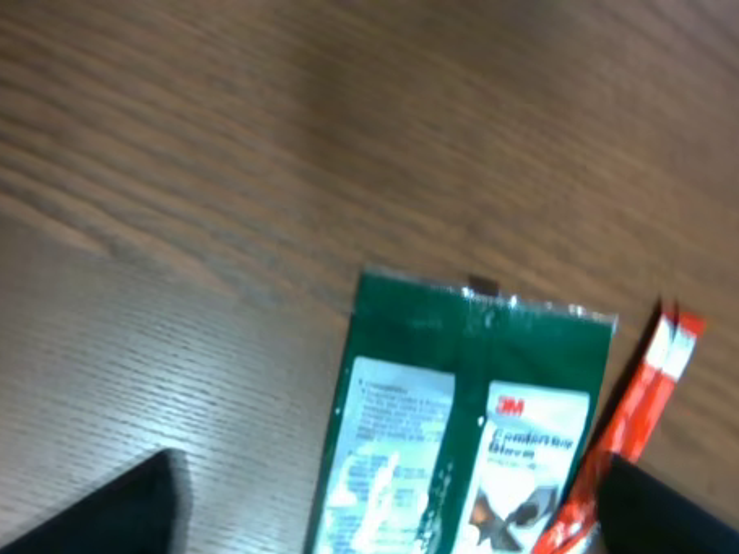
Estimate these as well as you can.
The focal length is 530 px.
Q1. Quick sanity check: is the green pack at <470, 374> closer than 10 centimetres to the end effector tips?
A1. no

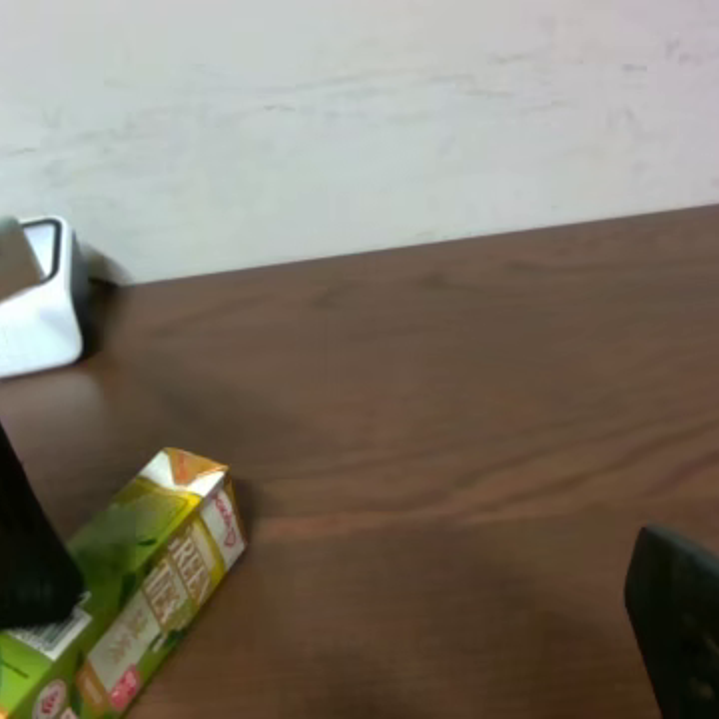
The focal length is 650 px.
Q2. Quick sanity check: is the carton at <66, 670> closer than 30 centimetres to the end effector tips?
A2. yes

